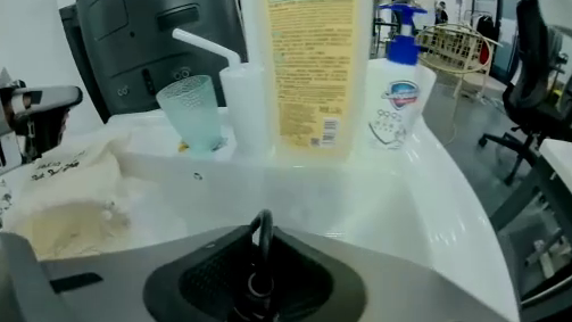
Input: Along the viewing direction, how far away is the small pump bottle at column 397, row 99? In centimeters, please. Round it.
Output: ~14 cm.
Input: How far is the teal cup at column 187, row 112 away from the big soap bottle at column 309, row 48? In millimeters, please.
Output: ~166 mm.
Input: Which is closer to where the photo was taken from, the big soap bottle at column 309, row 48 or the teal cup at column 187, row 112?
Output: The big soap bottle.
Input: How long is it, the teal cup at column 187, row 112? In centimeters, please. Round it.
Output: ~12 cm.
